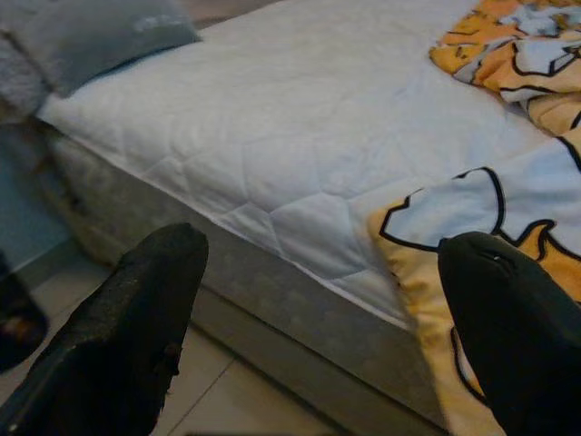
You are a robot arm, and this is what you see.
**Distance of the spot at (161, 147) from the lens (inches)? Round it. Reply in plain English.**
From the viewpoint of this photo, the spot at (161, 147) is 22 in away.

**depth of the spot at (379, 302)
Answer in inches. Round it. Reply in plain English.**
The estimated depth of the spot at (379, 302) from the camera is 15 in.

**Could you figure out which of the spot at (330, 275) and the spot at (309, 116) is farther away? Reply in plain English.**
Of the spot at (330, 275) and the spot at (309, 116), the one with the larger depth is the spot at (309, 116).

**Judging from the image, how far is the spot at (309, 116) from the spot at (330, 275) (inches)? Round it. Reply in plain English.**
Straight-line distance, the spot at (309, 116) to the spot at (330, 275): 10 in.

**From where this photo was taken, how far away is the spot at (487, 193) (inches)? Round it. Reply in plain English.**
Looking through the camera, the spot at (487, 193) is about 13 in away.

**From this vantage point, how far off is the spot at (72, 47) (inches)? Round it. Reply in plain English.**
The camera sees the spot at (72, 47) at a depth of 32 in.

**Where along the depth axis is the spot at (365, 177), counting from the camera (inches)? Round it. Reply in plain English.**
The estimated depth of the spot at (365, 177) from the camera is 17 in.

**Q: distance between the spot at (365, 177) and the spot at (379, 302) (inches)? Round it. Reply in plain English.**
distance from the spot at (365, 177) to the spot at (379, 302) is roughly 5 in

